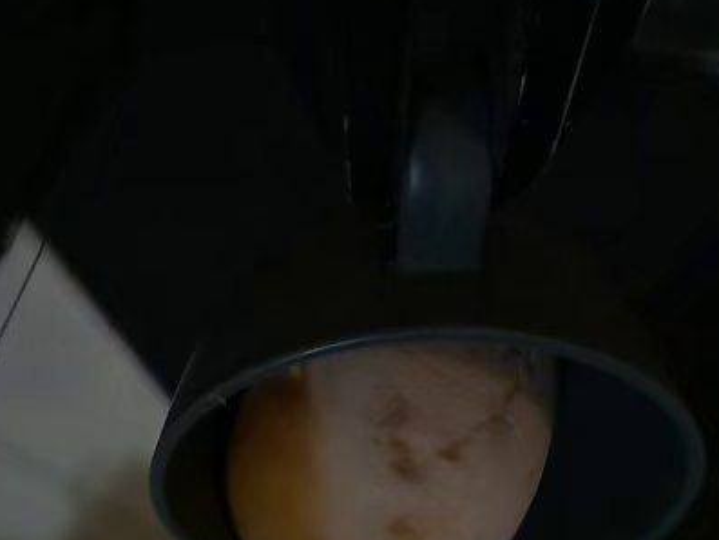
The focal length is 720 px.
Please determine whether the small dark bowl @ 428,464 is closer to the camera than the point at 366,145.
nope
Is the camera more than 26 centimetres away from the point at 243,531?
nope
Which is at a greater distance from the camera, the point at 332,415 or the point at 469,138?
the point at 332,415
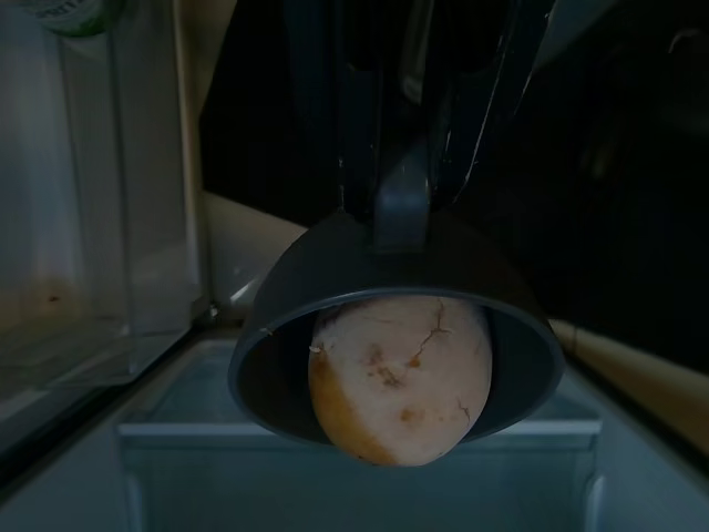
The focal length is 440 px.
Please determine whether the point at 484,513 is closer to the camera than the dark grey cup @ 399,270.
nope
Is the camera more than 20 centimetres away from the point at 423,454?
nope
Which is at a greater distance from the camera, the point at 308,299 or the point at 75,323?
the point at 75,323
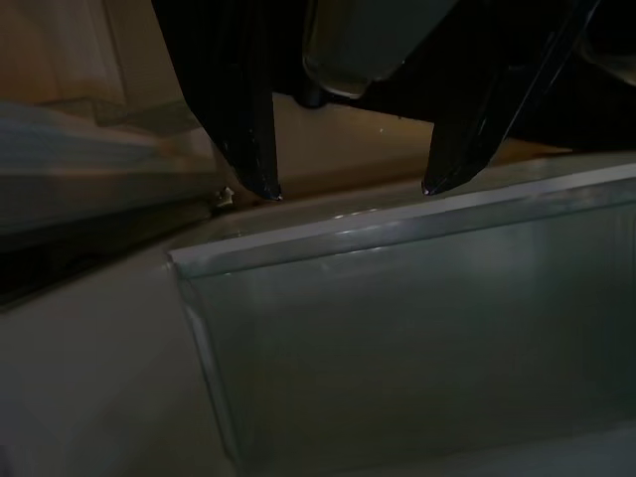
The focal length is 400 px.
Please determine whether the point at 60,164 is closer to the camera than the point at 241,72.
nope
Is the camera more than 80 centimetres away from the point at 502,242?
nope
